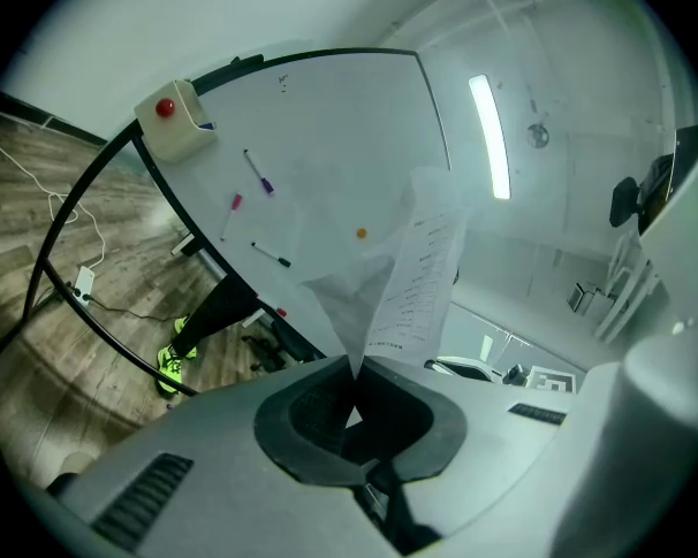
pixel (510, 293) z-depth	1.794 metres
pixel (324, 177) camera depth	0.424 metres
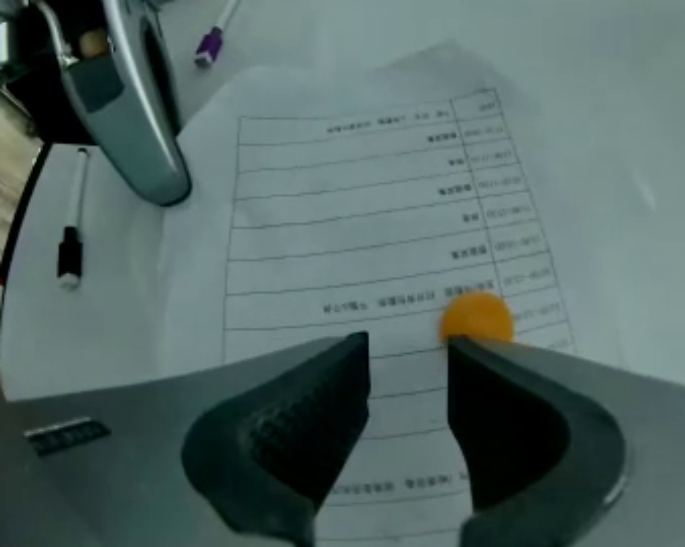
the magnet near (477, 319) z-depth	0.122 metres
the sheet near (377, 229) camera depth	0.143 metres
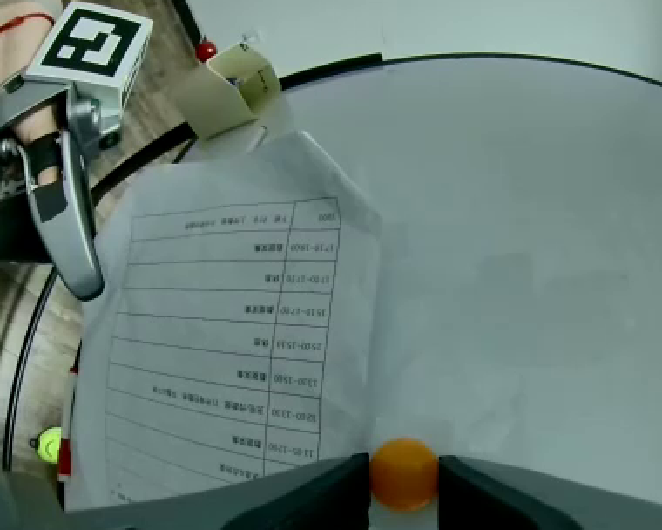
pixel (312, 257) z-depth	0.163 metres
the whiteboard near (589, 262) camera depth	0.100 metres
